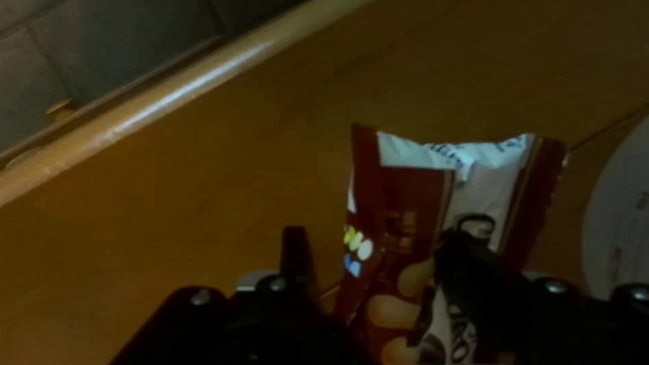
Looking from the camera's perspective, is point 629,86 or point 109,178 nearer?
point 109,178

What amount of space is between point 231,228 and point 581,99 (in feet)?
0.428

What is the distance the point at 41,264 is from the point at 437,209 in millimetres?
121

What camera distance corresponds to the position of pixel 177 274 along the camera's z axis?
0.528 feet

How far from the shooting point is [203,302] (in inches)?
4.40

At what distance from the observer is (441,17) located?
0.533 feet

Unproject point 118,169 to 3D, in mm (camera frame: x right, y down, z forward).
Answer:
(-62, -4, 147)

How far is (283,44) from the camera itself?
0.151 m

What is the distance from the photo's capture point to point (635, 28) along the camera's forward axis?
0.182 m

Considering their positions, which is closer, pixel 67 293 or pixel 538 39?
pixel 67 293

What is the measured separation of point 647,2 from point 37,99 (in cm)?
100.4

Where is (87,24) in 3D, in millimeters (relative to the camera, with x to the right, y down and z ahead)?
(-448, -298, 919)

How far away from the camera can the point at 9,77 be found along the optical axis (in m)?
0.904

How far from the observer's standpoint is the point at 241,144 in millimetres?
155

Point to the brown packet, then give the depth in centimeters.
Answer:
(401, 217), 14.2 centimeters

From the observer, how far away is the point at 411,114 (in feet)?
0.553

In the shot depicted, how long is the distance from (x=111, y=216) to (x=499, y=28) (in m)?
0.138
